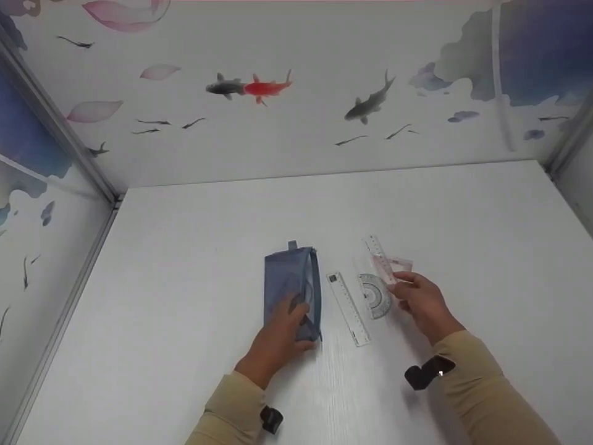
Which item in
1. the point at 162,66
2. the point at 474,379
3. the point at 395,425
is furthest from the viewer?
the point at 162,66

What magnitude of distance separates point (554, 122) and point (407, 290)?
0.593m

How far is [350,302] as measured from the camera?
2.173 ft

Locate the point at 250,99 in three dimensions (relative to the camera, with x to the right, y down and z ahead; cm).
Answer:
(-10.6, -27.8, 73.8)

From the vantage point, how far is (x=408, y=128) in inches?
31.65

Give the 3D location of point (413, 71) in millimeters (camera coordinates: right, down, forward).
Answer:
(242, -313, 694)

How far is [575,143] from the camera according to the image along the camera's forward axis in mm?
813

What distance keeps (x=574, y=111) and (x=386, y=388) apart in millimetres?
748

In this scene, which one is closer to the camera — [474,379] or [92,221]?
[474,379]

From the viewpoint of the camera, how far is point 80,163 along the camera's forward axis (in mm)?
825

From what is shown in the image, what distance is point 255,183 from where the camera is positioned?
2.958 feet

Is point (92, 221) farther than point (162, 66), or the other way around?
point (92, 221)

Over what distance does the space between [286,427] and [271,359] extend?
135mm

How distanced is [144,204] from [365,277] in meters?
0.619

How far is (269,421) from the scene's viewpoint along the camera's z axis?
474 millimetres

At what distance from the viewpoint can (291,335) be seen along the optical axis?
0.526m

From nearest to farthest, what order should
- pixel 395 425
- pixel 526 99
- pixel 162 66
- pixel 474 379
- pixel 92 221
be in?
pixel 474 379
pixel 395 425
pixel 162 66
pixel 526 99
pixel 92 221

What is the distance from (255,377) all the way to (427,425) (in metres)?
0.283

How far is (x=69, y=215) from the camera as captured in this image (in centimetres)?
79.3

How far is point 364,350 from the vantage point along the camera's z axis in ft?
1.978

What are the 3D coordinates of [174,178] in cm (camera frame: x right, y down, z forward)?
(-34.3, -12.4, 90.4)

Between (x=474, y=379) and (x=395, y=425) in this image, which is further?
(x=395, y=425)

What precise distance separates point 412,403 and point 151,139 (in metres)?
0.800
